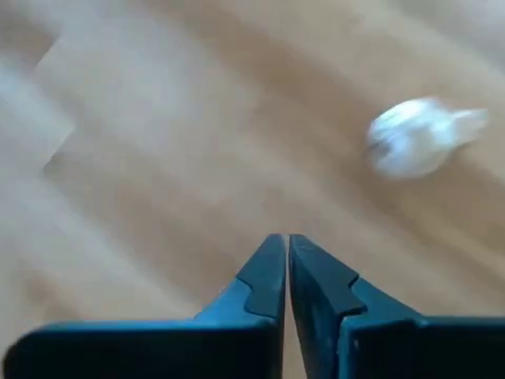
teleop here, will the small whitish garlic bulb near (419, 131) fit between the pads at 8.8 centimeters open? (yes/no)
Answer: yes
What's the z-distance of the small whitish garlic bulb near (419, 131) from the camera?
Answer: 16.6 centimeters or so.
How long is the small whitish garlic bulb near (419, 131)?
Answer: It comes to about 6.8 centimeters.
